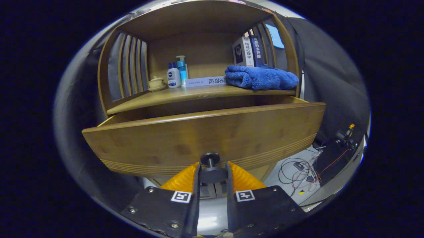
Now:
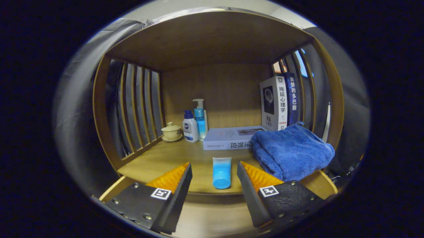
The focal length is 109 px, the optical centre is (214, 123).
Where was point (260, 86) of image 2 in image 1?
[232, 47]
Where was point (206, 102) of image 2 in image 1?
[187, 59]
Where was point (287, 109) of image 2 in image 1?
[252, 57]
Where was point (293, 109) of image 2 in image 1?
[258, 57]
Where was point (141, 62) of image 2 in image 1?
[137, 34]
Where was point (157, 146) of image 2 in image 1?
[143, 95]
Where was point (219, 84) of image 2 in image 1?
[198, 46]
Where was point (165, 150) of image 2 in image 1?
[151, 94]
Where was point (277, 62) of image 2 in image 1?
[246, 32]
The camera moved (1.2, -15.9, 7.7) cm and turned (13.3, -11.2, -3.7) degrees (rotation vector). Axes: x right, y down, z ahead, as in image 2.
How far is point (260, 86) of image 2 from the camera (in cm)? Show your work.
Match in image 1: (232, 47)
Lens distortion: too large to triangulate
Estimated depth ≈ 41.7 cm
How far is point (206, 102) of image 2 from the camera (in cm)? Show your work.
Match in image 1: (187, 59)
Lens distortion: too large to triangulate
Estimated depth ≈ 47.0 cm
